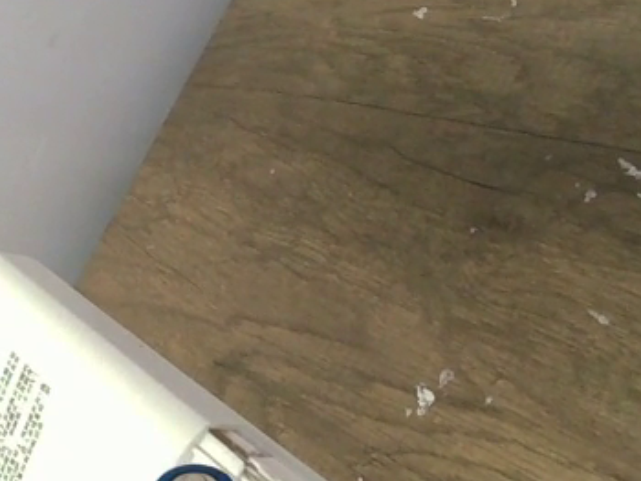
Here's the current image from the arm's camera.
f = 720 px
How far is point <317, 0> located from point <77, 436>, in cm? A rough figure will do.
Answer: Roughly 47 cm.
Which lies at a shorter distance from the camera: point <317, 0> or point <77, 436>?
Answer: Point <77, 436> is nearer the lens.
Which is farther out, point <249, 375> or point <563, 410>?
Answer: Probably point <249, 375>.
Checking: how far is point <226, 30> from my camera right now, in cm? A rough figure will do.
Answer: Around 61 cm.
